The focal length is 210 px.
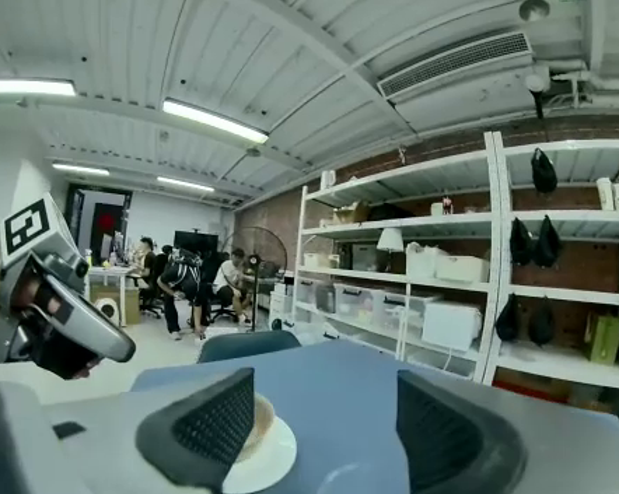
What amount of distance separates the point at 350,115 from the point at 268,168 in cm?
215.8

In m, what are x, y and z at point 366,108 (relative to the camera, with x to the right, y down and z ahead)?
(0.618, -1.584, 2.136)

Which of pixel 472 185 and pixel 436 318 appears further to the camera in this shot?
pixel 472 185

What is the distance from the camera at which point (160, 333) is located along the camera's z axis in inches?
87.78

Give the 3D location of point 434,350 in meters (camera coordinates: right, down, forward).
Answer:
(0.818, 0.672, 1.151)

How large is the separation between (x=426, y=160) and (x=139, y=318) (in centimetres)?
406.2

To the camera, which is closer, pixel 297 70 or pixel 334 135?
pixel 297 70

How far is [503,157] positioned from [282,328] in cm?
250.6

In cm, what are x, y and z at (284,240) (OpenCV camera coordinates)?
(-46.6, -13.3, 400.1)

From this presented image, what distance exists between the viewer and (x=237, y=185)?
15.505 feet

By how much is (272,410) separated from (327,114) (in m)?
2.797

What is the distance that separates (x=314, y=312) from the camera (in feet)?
6.717

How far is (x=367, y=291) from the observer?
1.586 meters

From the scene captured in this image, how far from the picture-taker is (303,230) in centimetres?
242.2

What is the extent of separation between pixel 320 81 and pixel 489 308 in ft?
7.802

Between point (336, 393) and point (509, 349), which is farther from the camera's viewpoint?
point (509, 349)

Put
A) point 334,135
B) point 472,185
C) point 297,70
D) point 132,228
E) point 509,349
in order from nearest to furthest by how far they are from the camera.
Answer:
point 509,349 → point 472,185 → point 297,70 → point 334,135 → point 132,228

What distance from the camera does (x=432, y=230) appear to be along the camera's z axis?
1.511m

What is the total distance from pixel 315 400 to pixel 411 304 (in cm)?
115.5

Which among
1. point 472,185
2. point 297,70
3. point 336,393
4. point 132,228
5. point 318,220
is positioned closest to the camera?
point 336,393

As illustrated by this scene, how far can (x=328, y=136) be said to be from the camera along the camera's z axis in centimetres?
279.5

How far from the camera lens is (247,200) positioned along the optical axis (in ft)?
17.215

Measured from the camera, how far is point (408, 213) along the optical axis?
1.484m
